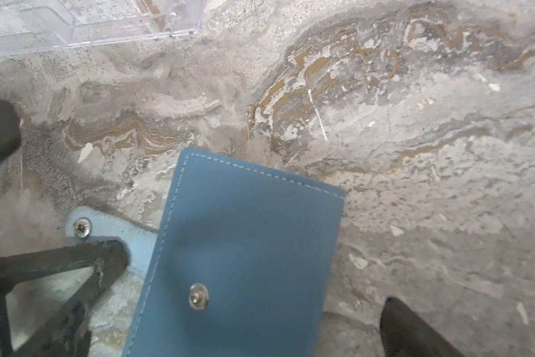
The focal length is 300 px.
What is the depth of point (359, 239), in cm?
12.6
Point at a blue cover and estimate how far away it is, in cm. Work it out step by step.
Position in the image: (252, 220)
Edge pixels: (145, 281), (318, 325)
Size in the image = sqrt((318 - 145)^2 + (325 - 281)^2) = 179 px
Physical size ≈ 6.8 cm
Distance from the camera = focal length * physical size / size in the image = 300 * 6.8 / 179 = 11.4 cm
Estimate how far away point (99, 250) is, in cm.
15.2
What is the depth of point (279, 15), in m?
0.166
